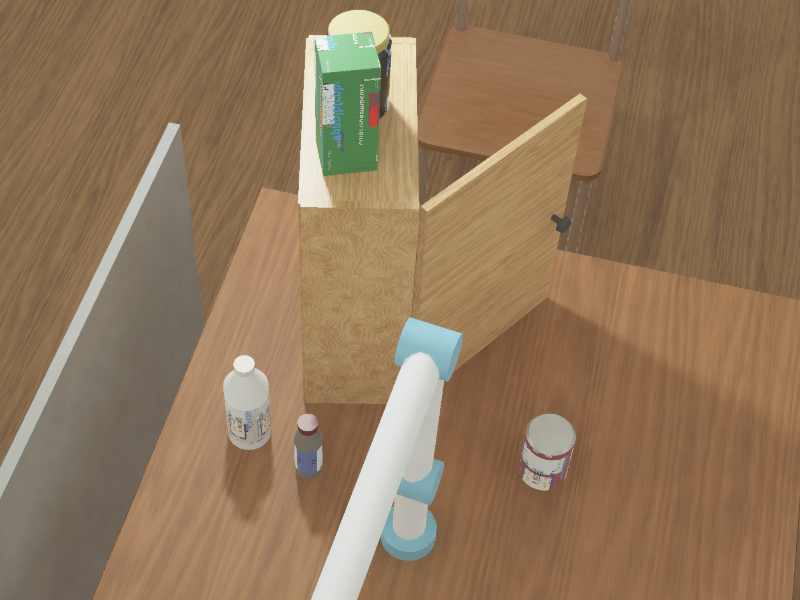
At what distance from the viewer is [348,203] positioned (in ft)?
5.986

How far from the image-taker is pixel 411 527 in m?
1.977

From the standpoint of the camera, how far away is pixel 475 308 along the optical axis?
2137 mm

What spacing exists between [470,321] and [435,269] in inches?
8.99

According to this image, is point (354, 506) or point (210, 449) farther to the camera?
point (210, 449)

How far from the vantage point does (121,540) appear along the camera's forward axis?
6.652 feet

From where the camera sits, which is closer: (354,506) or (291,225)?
(354,506)

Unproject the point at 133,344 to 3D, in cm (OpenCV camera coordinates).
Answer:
(-46.3, 7.7, 240.8)

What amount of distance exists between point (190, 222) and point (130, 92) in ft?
4.586

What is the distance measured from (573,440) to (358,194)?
1.659 feet

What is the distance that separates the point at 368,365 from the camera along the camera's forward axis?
2.106 meters

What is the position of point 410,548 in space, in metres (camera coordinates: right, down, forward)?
(0.015, 0.358, 2.000)

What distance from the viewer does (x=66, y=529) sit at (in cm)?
226.3

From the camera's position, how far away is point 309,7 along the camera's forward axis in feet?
13.528

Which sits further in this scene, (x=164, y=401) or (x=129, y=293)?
(x=164, y=401)

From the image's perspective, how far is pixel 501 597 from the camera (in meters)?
1.997

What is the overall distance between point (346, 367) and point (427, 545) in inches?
11.75
